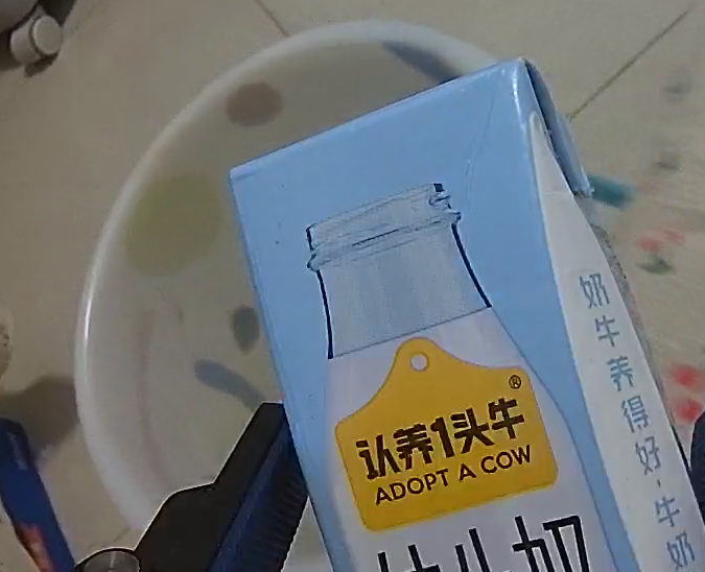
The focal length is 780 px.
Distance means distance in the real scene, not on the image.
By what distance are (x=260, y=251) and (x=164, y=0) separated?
2.752 feet

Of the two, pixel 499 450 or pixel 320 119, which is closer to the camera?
pixel 499 450

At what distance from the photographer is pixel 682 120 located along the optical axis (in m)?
0.188

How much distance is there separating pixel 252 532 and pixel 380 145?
4.7 cm

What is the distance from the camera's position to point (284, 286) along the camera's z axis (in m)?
0.093

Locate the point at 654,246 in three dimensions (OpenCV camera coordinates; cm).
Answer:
(7.3, -0.9, 18.1)

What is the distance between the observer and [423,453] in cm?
8.4

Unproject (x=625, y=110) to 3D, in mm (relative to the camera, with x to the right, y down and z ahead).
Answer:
(197, -128, 534)

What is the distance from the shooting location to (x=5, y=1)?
0.870 meters

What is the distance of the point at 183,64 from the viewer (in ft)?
2.580

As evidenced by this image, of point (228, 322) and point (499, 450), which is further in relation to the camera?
point (228, 322)

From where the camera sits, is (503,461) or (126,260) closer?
(503,461)

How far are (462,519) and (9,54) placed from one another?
1091 mm

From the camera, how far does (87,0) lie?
93.1cm

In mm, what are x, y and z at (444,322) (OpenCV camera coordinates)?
(10, 4, 85)

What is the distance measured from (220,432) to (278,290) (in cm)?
24.0

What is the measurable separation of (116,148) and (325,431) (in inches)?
30.18

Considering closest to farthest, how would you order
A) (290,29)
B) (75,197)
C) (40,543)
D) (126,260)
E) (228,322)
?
1. (126,260)
2. (228,322)
3. (40,543)
4. (290,29)
5. (75,197)

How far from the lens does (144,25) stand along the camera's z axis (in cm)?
84.5

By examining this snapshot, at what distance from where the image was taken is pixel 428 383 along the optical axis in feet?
0.278

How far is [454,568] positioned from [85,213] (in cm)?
77.4

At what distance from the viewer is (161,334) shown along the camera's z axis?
309 mm

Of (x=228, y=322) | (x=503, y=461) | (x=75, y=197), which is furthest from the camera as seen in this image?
(x=75, y=197)
